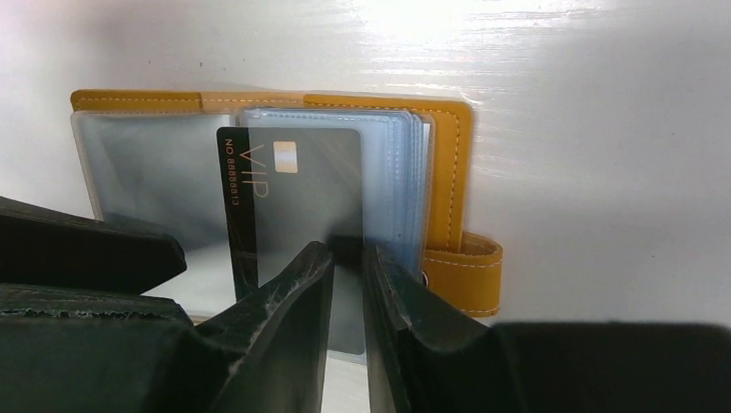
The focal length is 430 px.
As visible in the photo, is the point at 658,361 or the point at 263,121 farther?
the point at 263,121

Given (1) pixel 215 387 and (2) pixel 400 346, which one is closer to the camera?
(1) pixel 215 387

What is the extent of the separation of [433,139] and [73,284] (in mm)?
140

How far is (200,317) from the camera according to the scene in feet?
0.647

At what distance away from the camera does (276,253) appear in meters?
0.165

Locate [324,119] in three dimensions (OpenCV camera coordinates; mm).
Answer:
(-13, -29, 143)

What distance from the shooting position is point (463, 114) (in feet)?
0.442

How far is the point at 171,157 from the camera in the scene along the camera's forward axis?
0.171 metres

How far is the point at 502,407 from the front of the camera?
0.110 ft

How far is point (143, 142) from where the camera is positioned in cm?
17.7

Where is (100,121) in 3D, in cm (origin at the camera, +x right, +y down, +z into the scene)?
(-11.9, -3.8, 18.9)

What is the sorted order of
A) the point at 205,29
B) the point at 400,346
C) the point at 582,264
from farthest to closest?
1. the point at 205,29
2. the point at 582,264
3. the point at 400,346

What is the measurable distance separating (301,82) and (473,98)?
0.061m

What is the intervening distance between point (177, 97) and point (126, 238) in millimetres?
61

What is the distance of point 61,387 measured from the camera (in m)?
0.030

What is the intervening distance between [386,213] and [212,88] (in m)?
0.088

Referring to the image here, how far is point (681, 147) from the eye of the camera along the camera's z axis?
0.116 metres

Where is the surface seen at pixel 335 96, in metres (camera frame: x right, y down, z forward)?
(-0.010, -0.039, 0.151)

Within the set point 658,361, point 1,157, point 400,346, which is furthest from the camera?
point 1,157

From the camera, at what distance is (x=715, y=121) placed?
0.365 feet

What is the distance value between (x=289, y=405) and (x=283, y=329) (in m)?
0.012

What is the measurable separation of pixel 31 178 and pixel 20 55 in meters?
0.069
